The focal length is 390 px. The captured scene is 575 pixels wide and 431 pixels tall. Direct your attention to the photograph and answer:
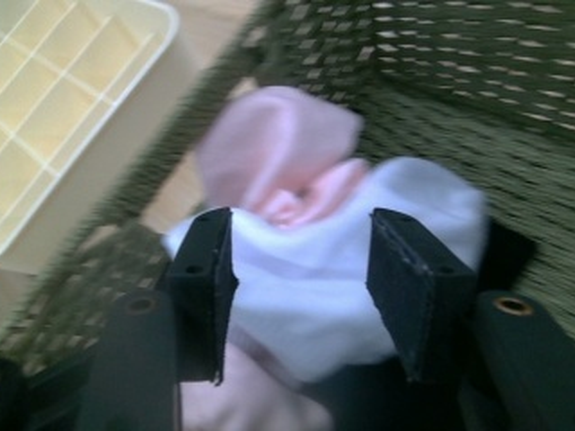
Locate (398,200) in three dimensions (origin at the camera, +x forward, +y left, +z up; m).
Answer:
(0.161, -0.045, 0.006)

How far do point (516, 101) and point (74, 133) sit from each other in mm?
278

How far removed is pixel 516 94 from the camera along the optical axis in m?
0.208

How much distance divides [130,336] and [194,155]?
0.382 feet

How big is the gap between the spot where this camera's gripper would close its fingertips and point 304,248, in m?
0.041

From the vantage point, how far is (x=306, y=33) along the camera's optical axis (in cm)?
18.3

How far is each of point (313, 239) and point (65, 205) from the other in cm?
16.0

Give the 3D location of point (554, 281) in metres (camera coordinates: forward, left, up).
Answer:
(0.189, -0.125, -0.031)

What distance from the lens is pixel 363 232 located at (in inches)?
6.04

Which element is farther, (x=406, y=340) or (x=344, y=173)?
(x=344, y=173)

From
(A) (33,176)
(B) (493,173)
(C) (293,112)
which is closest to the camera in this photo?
(C) (293,112)

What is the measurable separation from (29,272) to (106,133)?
4.04 inches

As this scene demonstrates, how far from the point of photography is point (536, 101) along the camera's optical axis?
0.204 metres

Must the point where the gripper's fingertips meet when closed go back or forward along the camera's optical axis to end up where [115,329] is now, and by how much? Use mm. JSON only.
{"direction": "back", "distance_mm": 50}

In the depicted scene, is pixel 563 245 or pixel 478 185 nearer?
pixel 563 245

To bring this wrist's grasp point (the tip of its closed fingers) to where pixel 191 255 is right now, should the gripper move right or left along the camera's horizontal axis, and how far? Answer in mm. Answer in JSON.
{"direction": "left", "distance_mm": 22}

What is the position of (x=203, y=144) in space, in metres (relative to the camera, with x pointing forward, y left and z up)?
(0.165, 0.036, 0.030)

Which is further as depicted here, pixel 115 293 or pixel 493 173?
pixel 493 173

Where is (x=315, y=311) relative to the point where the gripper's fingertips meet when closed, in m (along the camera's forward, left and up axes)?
(0.033, -0.007, -0.030)

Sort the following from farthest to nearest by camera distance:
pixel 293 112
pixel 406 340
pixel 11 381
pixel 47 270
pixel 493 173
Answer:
pixel 493 173
pixel 293 112
pixel 47 270
pixel 406 340
pixel 11 381

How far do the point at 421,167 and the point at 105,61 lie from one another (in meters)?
0.277

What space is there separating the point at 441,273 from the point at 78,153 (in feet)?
0.690

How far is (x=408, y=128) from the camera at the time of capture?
240 millimetres

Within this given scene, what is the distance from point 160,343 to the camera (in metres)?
0.060

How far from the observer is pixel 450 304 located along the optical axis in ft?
0.235

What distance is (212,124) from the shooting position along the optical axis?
0.164 metres

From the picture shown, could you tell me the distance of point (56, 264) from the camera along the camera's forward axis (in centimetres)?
13.9
